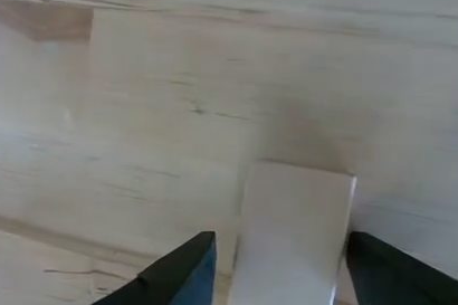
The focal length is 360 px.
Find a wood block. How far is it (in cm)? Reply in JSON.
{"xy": [297, 197], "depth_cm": 9.5}
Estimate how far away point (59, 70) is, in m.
0.119
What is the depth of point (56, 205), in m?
0.125
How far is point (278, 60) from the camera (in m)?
0.102
